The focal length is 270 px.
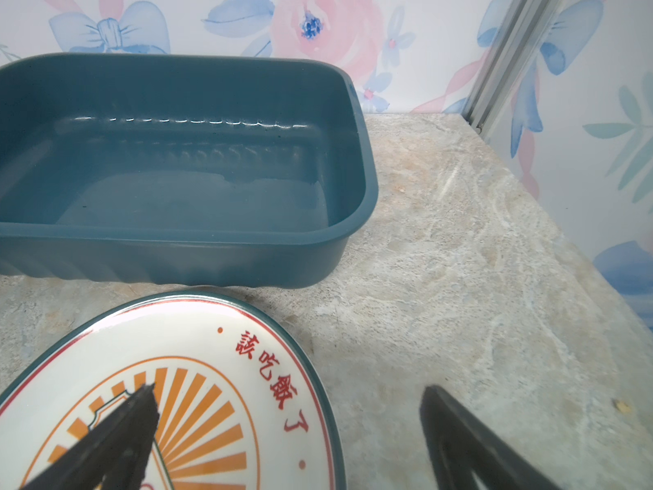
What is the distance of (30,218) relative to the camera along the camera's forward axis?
0.203 meters

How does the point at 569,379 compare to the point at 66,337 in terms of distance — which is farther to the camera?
the point at 569,379

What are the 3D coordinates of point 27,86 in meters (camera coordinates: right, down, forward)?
(-0.297, -0.149, 0.231)

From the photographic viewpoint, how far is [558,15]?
0.353 metres

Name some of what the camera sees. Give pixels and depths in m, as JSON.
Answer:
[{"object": "sunburst plate", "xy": [192, 382], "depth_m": 0.152}, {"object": "bin", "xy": [153, 170], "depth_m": 0.256}]

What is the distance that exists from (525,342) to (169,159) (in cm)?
33.7

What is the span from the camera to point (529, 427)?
0.562 feet

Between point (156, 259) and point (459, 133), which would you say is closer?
point (156, 259)

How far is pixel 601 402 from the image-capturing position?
0.613 ft

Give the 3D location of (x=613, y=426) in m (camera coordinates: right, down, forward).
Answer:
(0.157, 0.095, 0.179)

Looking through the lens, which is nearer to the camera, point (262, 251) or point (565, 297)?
point (262, 251)

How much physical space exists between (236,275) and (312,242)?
0.229 ft

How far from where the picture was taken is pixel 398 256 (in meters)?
0.237

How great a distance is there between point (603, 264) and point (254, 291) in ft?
1.127

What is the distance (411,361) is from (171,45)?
1.400 feet

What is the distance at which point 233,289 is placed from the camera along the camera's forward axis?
197 millimetres

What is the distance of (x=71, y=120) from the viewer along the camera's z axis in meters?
0.275

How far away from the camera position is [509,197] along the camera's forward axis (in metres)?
0.305
